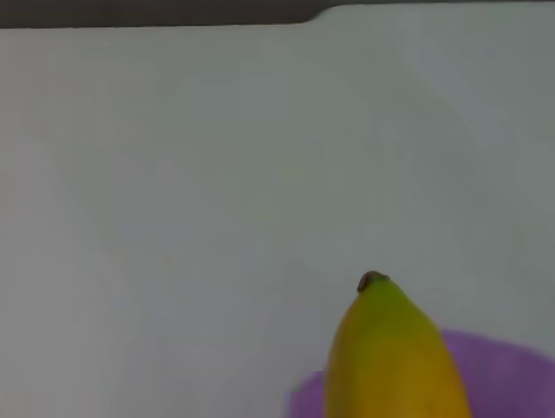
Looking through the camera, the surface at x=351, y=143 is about 52.8 cm away.
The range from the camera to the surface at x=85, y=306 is 37.5 cm.
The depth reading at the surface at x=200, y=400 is 35.8 cm.
